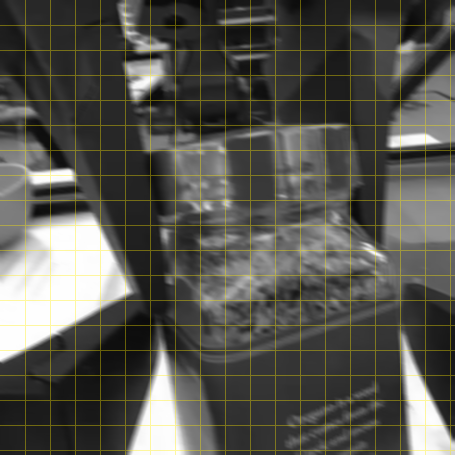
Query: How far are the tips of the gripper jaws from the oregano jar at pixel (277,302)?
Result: 1.4 inches
